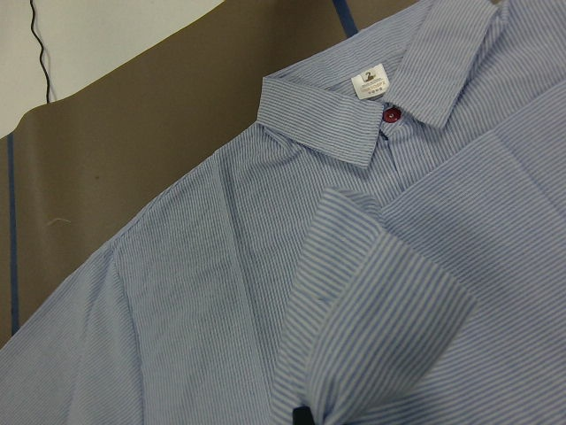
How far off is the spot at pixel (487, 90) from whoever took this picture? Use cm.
28.1 cm

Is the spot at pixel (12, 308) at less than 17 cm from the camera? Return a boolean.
false

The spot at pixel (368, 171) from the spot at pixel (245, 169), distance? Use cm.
10.4 cm

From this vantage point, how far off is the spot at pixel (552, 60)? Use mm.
274 mm

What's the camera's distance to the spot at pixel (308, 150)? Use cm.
32.5 cm

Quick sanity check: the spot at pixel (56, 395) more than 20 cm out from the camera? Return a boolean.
true

